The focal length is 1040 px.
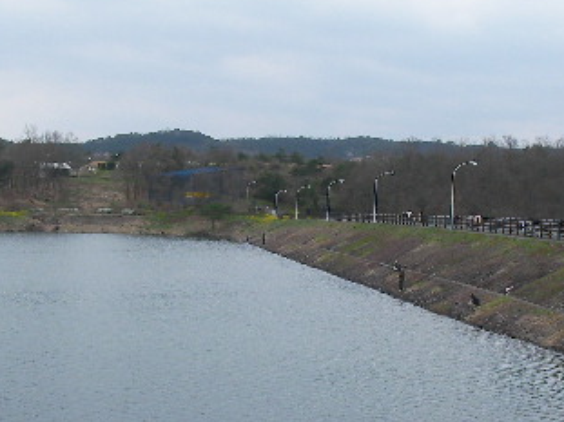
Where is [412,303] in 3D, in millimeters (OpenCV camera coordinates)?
(9613, 6814, 75759)

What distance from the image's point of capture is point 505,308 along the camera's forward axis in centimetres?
6178

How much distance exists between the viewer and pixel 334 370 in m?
45.4

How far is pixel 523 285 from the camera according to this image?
2612 inches

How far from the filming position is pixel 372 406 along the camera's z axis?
123ft

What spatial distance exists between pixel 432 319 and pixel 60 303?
25.6 meters

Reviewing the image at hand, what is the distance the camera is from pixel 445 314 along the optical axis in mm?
67639

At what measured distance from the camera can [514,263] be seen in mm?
72604

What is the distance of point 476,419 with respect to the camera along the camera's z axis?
35071 millimetres

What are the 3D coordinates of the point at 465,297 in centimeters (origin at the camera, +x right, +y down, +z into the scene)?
(1228, 584, 6890)

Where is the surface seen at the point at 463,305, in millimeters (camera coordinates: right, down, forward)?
(11870, 6175, 67267)

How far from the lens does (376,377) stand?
4368 centimetres

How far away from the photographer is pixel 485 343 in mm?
53908
